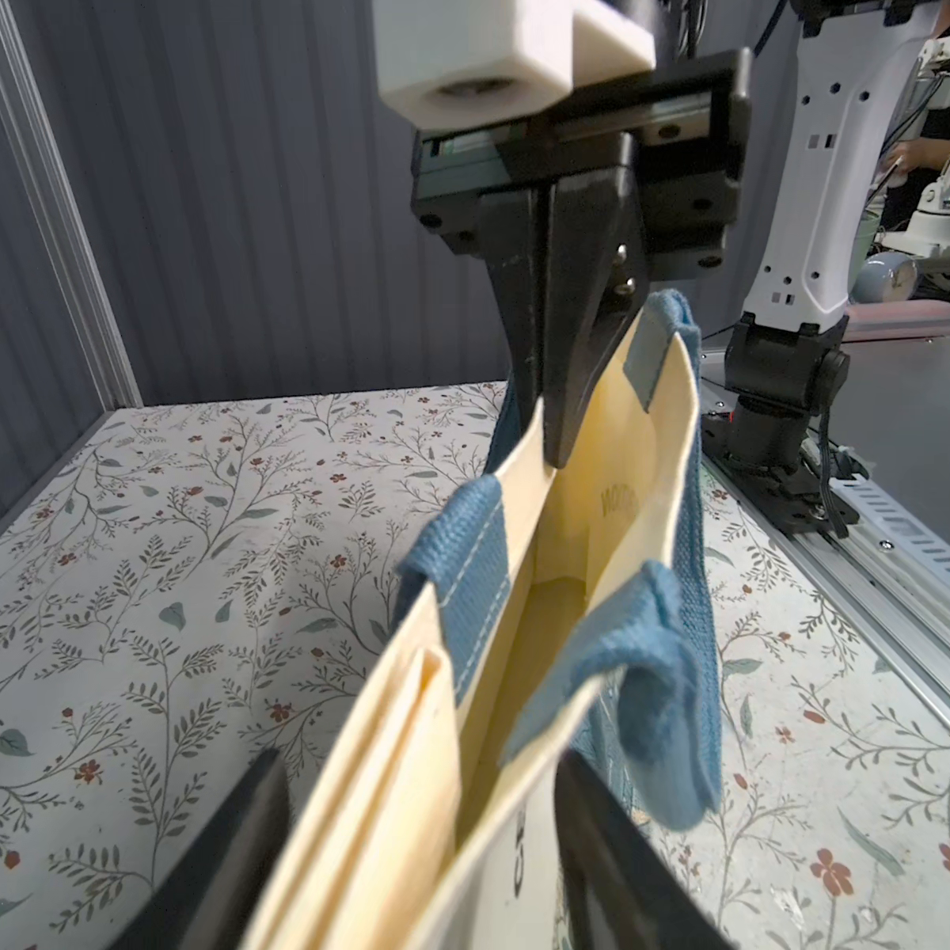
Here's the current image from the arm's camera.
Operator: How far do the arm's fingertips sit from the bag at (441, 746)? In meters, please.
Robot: 0.014 m away.
